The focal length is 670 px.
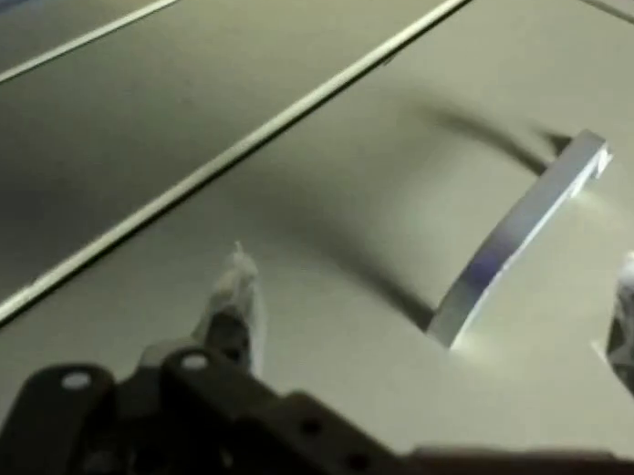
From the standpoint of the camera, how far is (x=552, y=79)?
0.971 feet

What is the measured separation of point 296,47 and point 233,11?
0.038m

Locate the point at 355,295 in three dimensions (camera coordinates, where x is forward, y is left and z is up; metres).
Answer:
(0.210, -0.012, -0.018)

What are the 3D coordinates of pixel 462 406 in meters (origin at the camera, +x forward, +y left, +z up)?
(0.189, -0.041, -0.048)

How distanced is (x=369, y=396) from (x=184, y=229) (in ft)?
0.268

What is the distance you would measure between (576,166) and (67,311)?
16.3 centimetres

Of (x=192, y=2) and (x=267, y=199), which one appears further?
(x=192, y=2)

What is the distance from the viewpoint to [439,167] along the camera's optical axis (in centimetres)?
25.2

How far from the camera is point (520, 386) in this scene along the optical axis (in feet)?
0.640

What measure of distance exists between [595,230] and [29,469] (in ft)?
0.678

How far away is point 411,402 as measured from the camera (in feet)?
0.619

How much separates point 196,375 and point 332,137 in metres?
0.161

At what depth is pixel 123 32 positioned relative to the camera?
283mm

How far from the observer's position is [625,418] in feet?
0.630

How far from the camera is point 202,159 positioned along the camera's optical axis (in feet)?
0.787

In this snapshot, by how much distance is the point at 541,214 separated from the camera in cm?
19.9

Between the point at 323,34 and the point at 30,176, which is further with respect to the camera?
the point at 323,34

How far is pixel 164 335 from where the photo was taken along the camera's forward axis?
0.636 feet

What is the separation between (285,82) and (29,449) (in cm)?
20.6

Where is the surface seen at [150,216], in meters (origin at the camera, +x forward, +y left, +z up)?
(0.223, 0.056, 0.007)

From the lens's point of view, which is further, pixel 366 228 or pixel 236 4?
pixel 236 4
